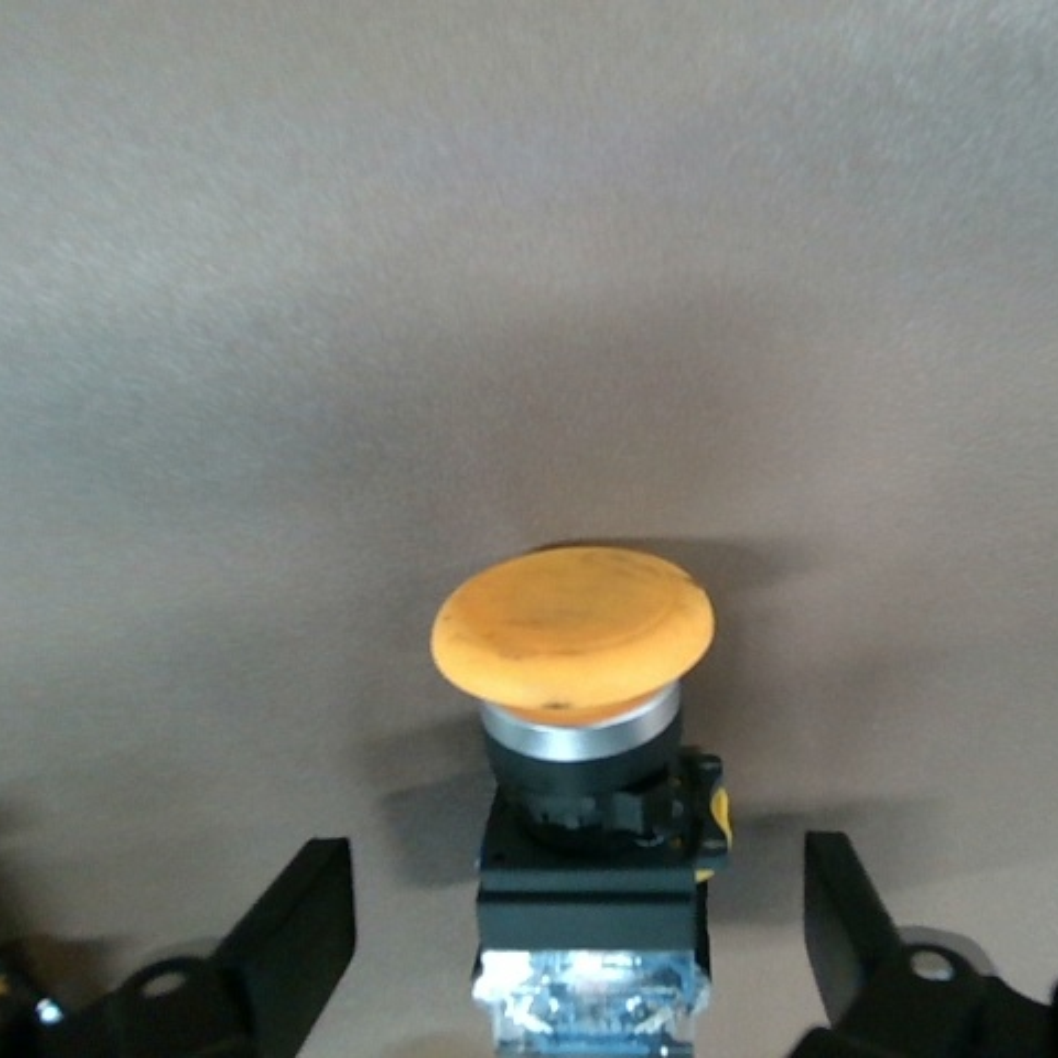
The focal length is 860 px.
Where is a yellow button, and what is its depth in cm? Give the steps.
Pixel: (567, 633)
Opposite edges: (433, 635), (710, 635)
Size in the image = 710 − 433 = 277 px
True size ≈ 3.8 cm
Depth = focal length × true size / size in the image = 860 × 3.8 / 277 = 11.8 cm
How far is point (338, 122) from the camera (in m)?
0.116
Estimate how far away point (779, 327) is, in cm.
12.4
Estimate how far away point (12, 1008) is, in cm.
10.1
